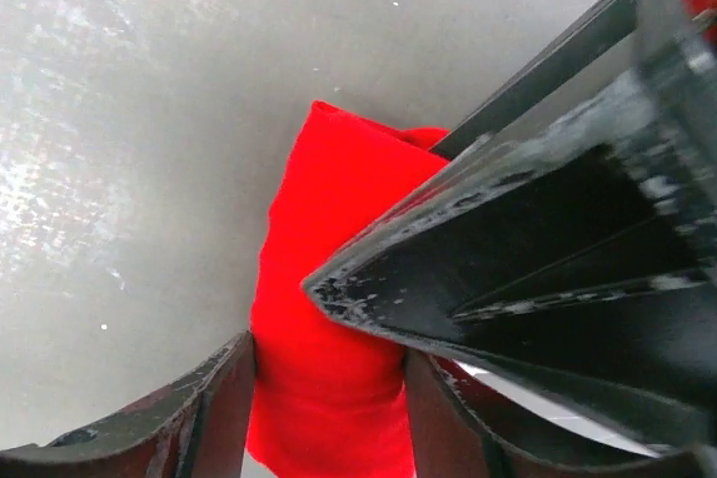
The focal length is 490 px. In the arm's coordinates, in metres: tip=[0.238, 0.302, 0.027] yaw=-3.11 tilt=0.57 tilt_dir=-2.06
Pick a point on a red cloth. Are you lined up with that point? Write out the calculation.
Red cloth: at (329, 423)
Spot straight below the gripper: (329, 343)
Error right in the picture ≈ -0.005 m
Error up in the picture ≈ -0.015 m
Picture right, in the arm's axes = (cos(yaw), sin(yaw)) = (cos(-3.11), sin(-3.11)) = (-1.000, -0.032)
Picture up, in the arm's axes = (-sin(yaw), cos(yaw)) = (0.032, -1.000)
Move = error right · picture right + error up · picture up = -0.005 · (-1.000, -0.032) + (-0.015) · (0.032, -1.000) = (0.005, 0.015) m
New position = tip + move = (0.238, 0.302) + (0.005, 0.015) = (0.243, 0.317) m
Length of the move = √(0.005² + 0.015²) = 0.016 m
Lined up (within 0.02 m)? 0.016 < 0.02, so yes
